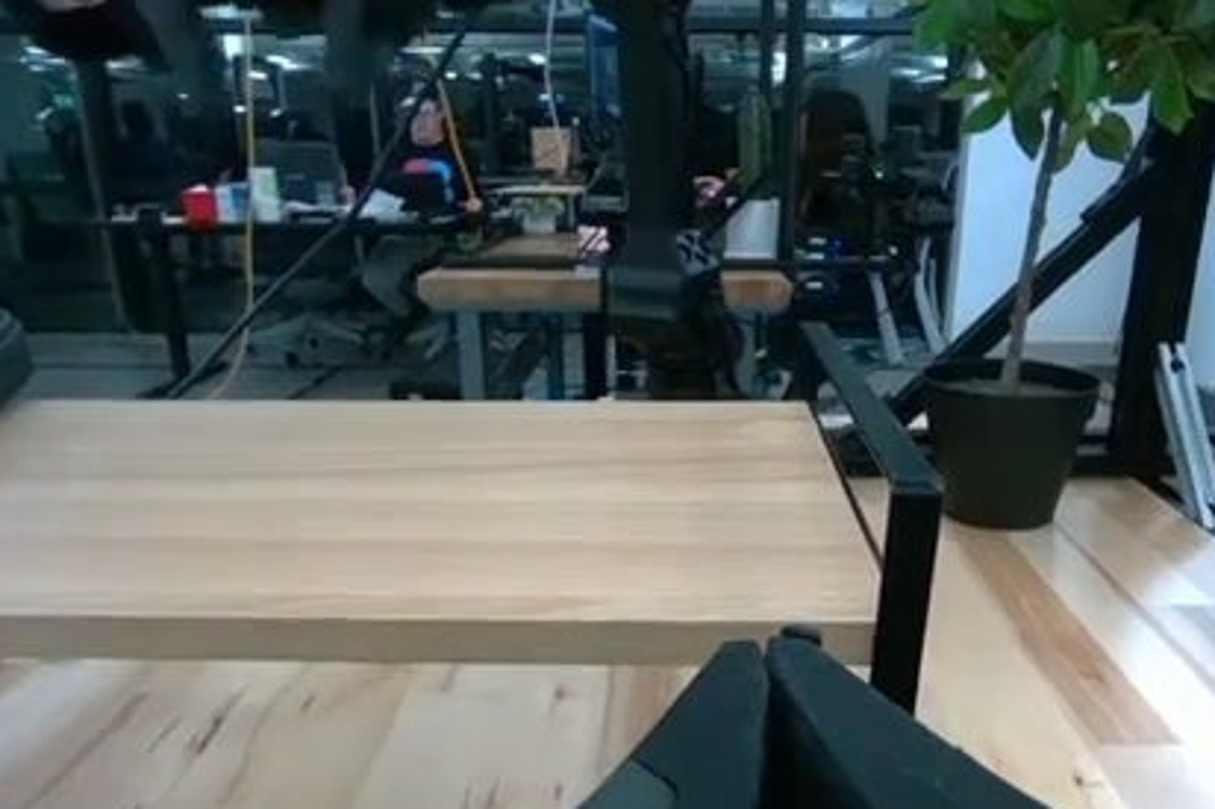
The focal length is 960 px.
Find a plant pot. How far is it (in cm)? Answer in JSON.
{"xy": [1007, 433], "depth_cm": 62.1}
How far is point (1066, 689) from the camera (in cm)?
45.0
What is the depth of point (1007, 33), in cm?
52.1
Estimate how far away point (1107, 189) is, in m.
0.688
